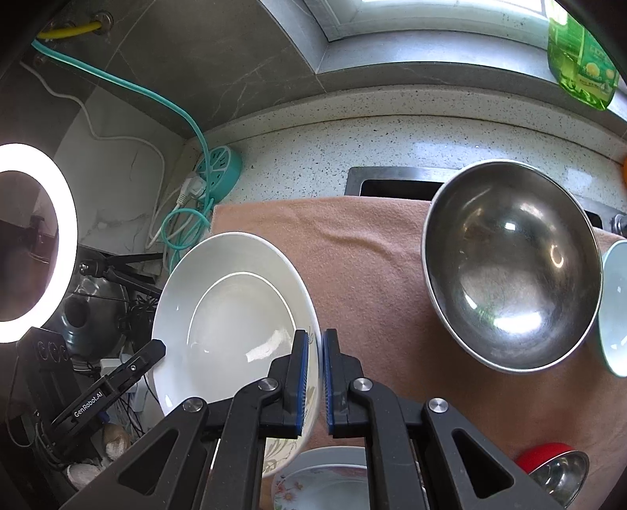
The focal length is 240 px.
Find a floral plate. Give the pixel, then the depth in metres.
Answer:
(321, 481), 0.162 metres

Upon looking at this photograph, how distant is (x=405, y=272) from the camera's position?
0.677 feet

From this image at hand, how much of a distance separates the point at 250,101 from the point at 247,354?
0.376 m

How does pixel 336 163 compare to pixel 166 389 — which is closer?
pixel 166 389

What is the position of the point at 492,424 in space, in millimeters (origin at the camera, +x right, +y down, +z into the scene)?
(156, 142, 128)

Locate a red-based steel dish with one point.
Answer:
(558,469)

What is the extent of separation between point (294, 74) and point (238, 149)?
20.1cm

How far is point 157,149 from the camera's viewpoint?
0.408 m

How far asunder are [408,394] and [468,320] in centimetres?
8.8

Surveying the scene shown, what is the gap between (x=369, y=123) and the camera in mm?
311

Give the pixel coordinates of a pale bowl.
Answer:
(618, 307)

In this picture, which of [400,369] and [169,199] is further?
[169,199]

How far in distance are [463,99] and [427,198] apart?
15.1cm

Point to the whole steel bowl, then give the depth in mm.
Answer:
[511,268], 146 mm

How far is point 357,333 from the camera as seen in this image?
20.9 centimetres

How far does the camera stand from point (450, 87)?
0.217 metres

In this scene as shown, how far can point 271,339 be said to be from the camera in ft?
0.519

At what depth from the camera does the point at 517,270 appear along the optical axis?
0.142 metres

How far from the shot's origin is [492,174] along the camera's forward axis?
0.134 m

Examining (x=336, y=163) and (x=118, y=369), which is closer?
(x=118, y=369)

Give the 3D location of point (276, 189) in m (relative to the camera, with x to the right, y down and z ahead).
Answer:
(-0.054, -0.097, 0.351)
